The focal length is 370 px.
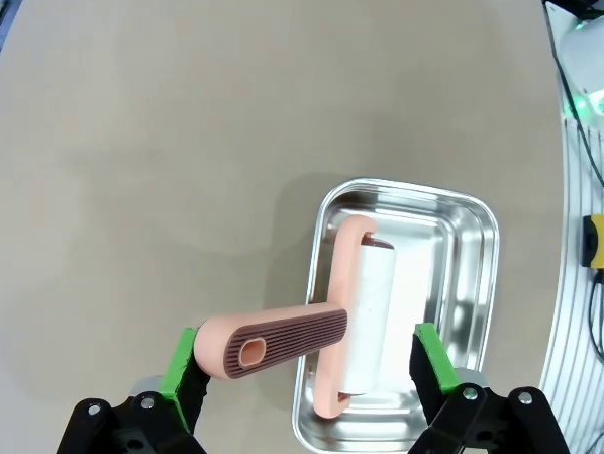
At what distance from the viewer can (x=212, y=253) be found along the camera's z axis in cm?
26.9

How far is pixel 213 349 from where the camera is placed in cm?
11.6

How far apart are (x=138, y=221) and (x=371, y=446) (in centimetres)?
23.7

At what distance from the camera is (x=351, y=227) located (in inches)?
8.76

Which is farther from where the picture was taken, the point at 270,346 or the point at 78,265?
the point at 78,265

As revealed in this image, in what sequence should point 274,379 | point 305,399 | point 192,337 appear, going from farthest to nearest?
point 274,379, point 305,399, point 192,337

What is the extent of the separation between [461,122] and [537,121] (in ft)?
0.30

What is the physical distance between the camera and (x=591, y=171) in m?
0.46

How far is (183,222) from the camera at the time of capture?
0.881 feet

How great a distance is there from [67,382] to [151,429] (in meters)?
0.25

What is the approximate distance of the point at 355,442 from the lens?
0.733 ft

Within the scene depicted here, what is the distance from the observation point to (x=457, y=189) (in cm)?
28.5

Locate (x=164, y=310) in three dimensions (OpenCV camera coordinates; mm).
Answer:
(-106, 64, 264)

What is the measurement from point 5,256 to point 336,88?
1.073 ft

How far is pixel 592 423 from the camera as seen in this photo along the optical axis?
1.420ft

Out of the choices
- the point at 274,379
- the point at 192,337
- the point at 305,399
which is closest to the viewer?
the point at 192,337

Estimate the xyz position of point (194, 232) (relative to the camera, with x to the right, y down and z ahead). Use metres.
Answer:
(-0.081, 0.004, 0.269)

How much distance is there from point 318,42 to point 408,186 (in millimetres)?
153

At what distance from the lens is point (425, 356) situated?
115 millimetres

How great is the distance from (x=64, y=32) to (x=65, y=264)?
223mm

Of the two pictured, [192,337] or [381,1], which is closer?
[192,337]

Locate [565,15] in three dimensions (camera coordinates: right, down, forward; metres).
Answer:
(0.478, -0.387, 0.464)

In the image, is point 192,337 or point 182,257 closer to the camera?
point 192,337
